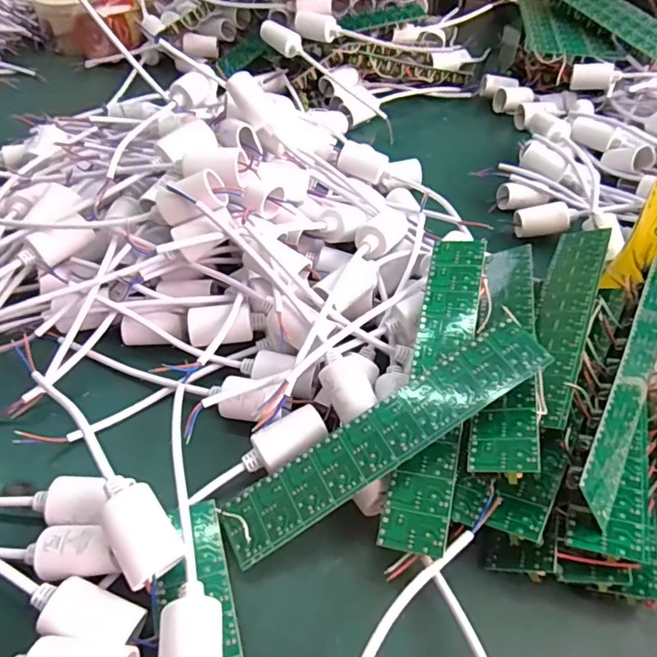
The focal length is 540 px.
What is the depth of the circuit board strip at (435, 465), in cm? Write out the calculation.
Edges: (472, 243), (411, 554)
Real size: about 19.3 cm
Apparent size = sqrt((472 - 411)^2 + (554 - 243)^2) = 317 px
Distance from the camera = focal length * real size / apparent size = 540 * 19.3 / 317 = 32.9 cm
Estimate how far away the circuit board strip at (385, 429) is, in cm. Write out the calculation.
Edges: (228, 541), (532, 335)
Real size: about 20.8 cm
Apparent size = sqrt((532 - 228)^2 + (541 - 335)^2) = 367 px
Distance from the camera = focal length * real size / apparent size = 540 * 20.8 / 367 = 30.6 cm
